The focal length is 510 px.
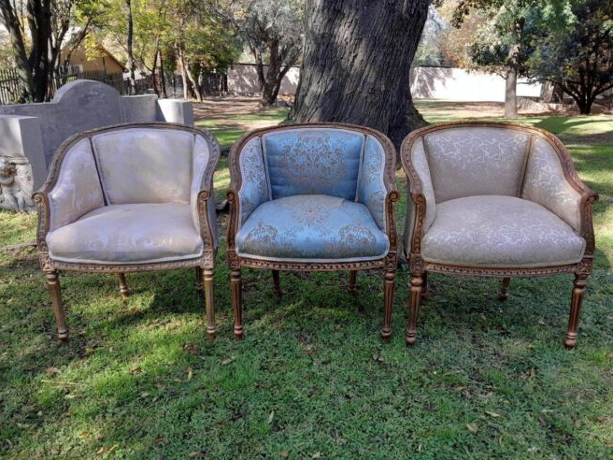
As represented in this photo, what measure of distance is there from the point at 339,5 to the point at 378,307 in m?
2.71

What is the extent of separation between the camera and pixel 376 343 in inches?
108

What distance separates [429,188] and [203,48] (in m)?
18.8

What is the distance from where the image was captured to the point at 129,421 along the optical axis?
2153 mm

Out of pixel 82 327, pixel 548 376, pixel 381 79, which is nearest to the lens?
pixel 548 376

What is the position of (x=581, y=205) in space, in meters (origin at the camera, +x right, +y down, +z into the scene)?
(1.34, -0.12, 2.50)

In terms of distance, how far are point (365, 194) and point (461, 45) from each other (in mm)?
26837

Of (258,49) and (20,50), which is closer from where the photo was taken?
(20,50)

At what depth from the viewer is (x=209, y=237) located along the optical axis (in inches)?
103

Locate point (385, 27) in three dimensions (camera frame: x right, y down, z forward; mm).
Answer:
(690, -1767, 4480)

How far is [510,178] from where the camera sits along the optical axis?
3.02 meters

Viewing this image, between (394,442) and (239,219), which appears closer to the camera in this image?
(394,442)

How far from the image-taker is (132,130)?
10.1 feet

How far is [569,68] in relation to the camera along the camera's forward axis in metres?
16.8

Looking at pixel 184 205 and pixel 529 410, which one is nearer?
pixel 529 410

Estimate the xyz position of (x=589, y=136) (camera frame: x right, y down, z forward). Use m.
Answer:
(5.59, -1.84, 10.12)

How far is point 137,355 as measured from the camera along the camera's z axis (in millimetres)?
2639

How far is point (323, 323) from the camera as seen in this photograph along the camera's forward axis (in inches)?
117

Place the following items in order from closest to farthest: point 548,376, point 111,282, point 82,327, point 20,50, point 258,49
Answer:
point 548,376
point 82,327
point 111,282
point 20,50
point 258,49

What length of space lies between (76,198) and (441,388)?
2.14 metres

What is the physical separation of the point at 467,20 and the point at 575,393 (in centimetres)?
2677

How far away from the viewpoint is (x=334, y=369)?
2.51 meters

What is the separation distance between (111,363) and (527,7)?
14.5 m
